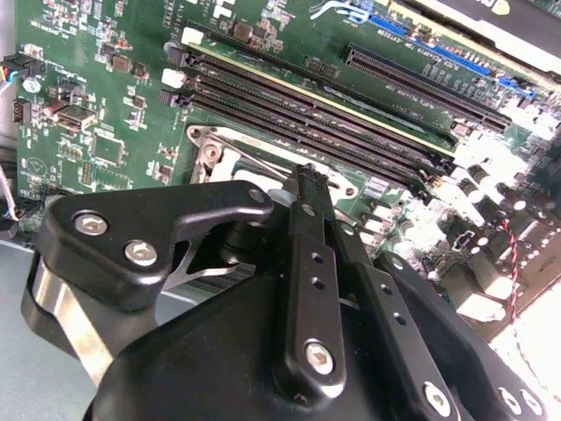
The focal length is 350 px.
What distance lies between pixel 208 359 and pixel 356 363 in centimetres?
3.3

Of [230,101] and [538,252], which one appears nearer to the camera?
[230,101]

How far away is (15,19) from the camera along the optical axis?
0.166m

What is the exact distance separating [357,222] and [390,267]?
0.338 ft

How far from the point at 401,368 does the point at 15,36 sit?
0.219 m

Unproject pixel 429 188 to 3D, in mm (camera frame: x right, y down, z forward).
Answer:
(82, -11, 190)

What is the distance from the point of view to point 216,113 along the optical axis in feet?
0.587

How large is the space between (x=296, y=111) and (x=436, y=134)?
73mm

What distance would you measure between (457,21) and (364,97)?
0.257 feet

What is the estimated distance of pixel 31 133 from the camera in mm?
196

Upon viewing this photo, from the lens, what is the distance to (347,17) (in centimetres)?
15.8

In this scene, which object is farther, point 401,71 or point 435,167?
point 435,167

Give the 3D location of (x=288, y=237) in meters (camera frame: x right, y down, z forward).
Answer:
(0.003, 0.008, 0.103)

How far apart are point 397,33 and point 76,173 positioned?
0.630 feet

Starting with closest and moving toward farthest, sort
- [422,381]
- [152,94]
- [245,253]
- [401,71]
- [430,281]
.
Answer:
[422,381]
[245,253]
[401,71]
[152,94]
[430,281]

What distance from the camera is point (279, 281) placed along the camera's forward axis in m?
0.089

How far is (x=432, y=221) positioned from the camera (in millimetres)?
214

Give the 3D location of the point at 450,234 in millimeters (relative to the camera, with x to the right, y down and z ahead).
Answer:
(105, 16, 213)

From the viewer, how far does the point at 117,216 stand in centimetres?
7.7

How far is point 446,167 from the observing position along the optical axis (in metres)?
0.181

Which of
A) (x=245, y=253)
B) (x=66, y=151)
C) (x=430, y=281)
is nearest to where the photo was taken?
(x=245, y=253)

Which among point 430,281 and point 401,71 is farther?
point 430,281

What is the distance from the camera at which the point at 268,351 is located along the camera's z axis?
0.069m
